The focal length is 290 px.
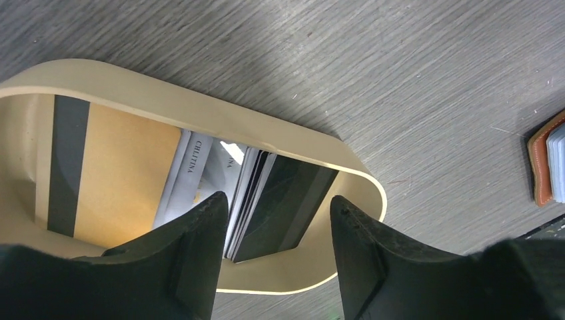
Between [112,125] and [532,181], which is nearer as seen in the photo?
[112,125]

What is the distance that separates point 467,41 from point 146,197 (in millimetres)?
196

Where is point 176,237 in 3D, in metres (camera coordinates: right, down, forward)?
(-0.031, 0.022, 0.083)

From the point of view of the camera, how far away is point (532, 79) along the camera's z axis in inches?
7.35

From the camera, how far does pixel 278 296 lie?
26.8 centimetres

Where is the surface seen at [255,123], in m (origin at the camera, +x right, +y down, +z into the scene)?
(-0.012, -0.018, 0.134)

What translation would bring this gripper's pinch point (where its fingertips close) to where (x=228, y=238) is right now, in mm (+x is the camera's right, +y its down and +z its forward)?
(-30, 28, 22)

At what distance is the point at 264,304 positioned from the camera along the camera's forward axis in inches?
10.71

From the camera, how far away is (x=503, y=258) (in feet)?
0.115

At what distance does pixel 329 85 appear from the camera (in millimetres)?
157

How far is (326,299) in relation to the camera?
11.56 inches

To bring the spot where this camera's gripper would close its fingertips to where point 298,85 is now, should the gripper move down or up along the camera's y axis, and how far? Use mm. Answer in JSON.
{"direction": "up", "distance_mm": 59}

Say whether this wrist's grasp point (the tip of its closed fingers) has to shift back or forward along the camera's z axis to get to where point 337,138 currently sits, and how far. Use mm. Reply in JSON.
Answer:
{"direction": "forward", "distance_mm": 29}

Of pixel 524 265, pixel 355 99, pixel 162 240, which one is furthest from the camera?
pixel 355 99

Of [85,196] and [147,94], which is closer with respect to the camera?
[147,94]

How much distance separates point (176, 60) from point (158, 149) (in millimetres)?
42

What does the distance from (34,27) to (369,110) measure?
163mm

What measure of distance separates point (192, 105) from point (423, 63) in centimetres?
12.9

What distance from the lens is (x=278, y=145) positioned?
12.3 centimetres

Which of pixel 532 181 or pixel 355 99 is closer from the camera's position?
pixel 355 99

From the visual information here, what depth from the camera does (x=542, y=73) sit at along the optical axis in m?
0.186

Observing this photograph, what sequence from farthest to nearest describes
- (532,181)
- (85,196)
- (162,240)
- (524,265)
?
(532,181) > (85,196) > (162,240) > (524,265)

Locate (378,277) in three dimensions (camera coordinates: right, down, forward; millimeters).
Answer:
(23, 28, 69)

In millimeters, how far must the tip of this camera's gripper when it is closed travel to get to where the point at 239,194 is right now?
24

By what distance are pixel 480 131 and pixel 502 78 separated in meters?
0.039

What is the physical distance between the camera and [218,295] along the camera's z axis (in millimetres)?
246
